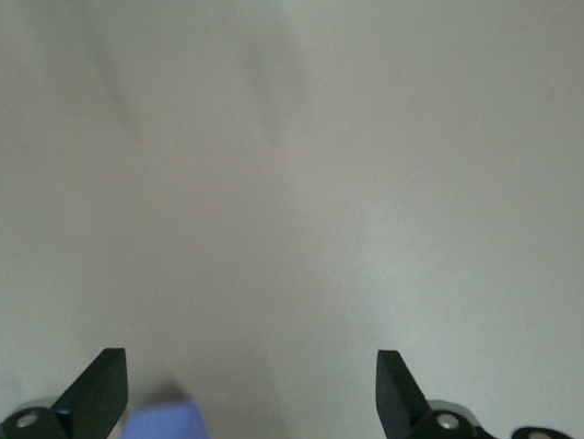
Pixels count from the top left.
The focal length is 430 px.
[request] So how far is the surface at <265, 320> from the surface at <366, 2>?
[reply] approx 24.1 cm
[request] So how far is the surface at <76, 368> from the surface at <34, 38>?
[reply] approx 26.1 cm
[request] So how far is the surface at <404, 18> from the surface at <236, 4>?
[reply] approx 11.0 cm
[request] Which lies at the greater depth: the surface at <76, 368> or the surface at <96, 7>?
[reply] I think the surface at <76, 368>.
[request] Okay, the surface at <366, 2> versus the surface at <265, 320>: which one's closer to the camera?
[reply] The surface at <366, 2>, I think.
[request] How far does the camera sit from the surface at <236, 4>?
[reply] Around 27.3 cm.
